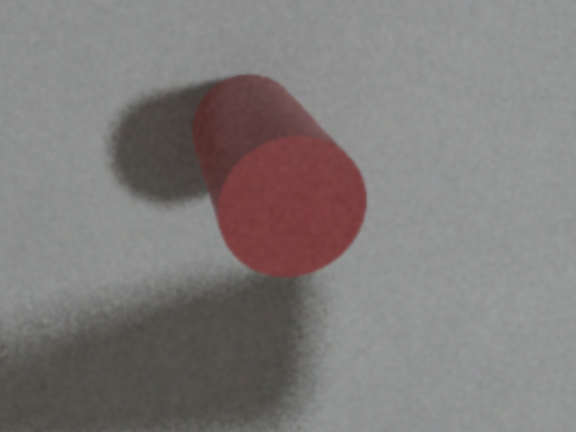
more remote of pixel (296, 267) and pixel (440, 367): Pixel (440, 367)
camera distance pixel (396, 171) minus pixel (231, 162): 5 cm
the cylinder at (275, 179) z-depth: 10 cm
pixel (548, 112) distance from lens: 15 cm
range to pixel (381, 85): 14 cm
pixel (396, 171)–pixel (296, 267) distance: 5 cm
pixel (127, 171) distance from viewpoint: 14 cm
